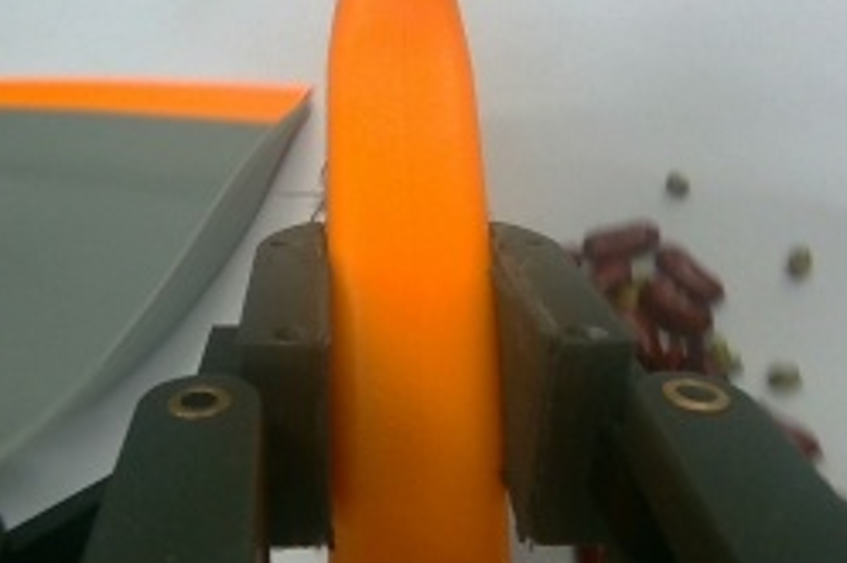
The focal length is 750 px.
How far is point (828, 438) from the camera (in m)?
0.140
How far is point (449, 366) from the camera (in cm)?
8.3
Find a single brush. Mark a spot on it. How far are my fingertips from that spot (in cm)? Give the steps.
Where the fingertips would meet: pixel (405, 336), depth ≈ 11.2 cm
Single brush: pixel (411, 295), depth ≈ 8.4 cm
Ahead = object depth − fingertip depth = 8.4 − 11.2 = -2.8 cm
Right of the fingertips ≈ -0.2 cm
Down from the fingertips ≈ -0.6 cm
Distance = √(ahead² + right² + down²) = √((-2.8)² + (-0.2)² + (-0.6)²) = 2.9 cm
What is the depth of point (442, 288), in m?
0.084
